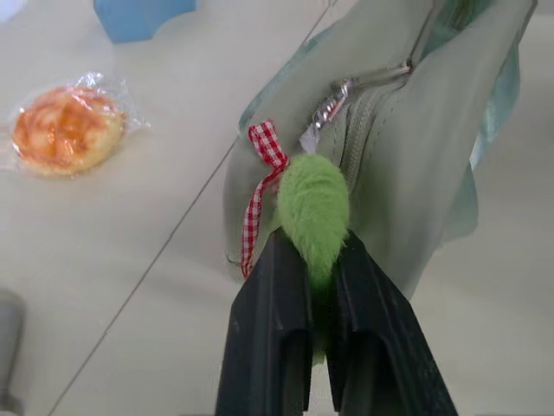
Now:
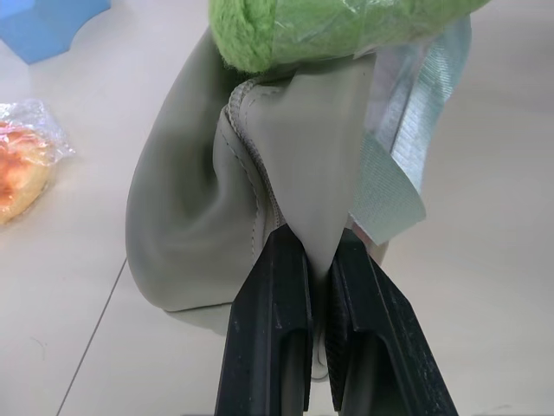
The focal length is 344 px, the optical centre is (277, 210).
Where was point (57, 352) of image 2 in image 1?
[106, 295]
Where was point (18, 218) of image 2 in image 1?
[86, 173]
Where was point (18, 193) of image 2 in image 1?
[92, 151]
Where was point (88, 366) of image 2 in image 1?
[133, 312]
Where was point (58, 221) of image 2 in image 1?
[122, 183]
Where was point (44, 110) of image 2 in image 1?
[123, 85]
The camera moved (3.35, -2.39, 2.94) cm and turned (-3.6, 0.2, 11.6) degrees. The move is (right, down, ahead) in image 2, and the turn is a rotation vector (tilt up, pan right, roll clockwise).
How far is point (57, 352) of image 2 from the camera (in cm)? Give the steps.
In image 1: (106, 295)
Lens distortion: small
Without the rotation = (106, 295) rotated by (3.6, -0.2, -11.6) degrees = (125, 305)
Shift in x = 125 - 57 = 68 px
Pixels from centre = 125 - 277 = -152 px
Depth = (focal length * move right - pixels from centre * move ahead) / shift = (344 * 3.35 - (-152) * 2.94) / 68 = (1152.4 - (-446.88)) / 68 = 1599.28 / 68 = 23.5 cm
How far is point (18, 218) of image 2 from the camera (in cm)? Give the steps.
In image 1: (86, 173)
Lens distortion: small
Without the rotation = (86, 173) rotated by (3.6, -0.2, -11.6) degrees = (78, 191)
Shift in x = 78 - 18 = 60 px
Pixels from centre = 78 - 277 = -199 px
Depth = (focal length * move right - pixels from centre * move ahead) / shift = (344 * 3.35 - (-199) * 2.94) / 60 = (1152.4 - (-585.06)) / 60 = 1737.46 / 60 = 29.0 cm
